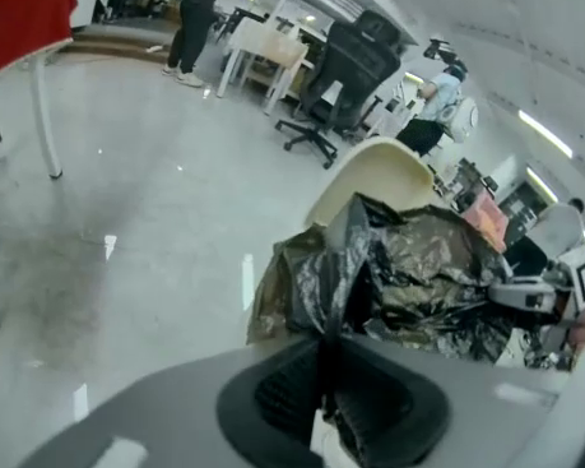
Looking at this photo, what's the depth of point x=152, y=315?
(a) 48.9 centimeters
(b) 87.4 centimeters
(a) 48.9 centimeters
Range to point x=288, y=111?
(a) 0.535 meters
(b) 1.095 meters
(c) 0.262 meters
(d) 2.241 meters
(d) 2.241 meters
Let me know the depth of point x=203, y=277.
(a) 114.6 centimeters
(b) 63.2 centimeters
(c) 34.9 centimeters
(b) 63.2 centimeters
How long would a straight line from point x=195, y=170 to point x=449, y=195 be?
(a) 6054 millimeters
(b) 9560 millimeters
(a) 6054 millimeters
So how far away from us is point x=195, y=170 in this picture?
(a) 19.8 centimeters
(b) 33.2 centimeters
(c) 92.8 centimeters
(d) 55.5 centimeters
(c) 92.8 centimeters
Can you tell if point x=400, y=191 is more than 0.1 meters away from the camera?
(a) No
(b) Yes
(b) Yes
